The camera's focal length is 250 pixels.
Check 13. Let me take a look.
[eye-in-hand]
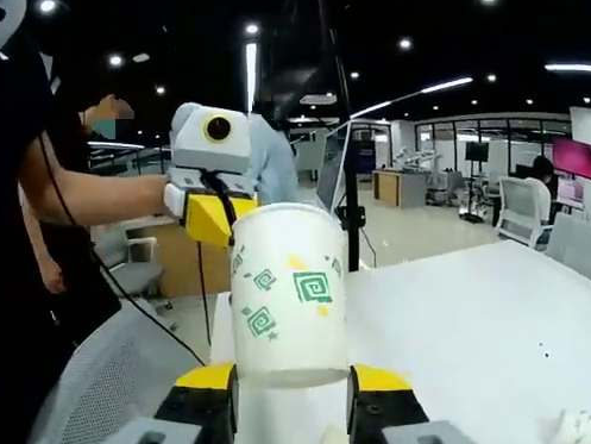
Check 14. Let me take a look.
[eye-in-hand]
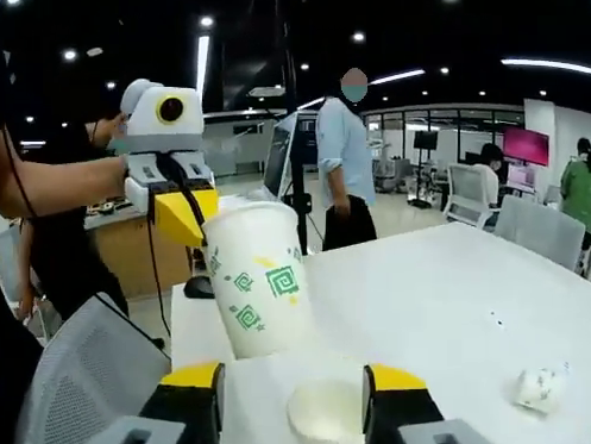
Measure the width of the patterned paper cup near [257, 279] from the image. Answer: Roughly 54 mm
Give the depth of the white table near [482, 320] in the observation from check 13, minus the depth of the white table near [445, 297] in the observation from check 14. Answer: -85 mm
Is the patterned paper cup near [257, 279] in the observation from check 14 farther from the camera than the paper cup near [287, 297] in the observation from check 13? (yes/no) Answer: Yes
